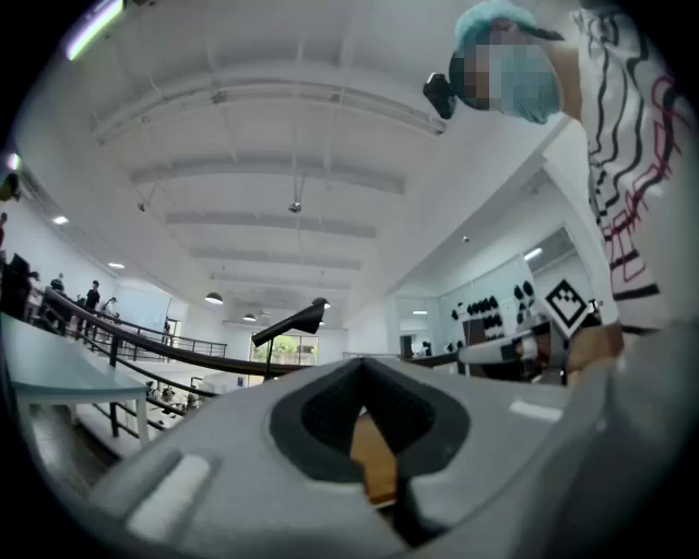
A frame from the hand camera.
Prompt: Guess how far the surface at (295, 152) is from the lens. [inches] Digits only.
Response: 64.3

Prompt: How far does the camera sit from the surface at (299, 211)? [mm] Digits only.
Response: 2231

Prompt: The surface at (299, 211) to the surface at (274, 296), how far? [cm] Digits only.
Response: 491.7

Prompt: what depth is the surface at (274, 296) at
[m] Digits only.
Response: 6.145

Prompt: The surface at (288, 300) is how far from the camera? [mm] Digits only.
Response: 6502

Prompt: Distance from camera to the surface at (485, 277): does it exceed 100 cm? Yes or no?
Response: Yes.

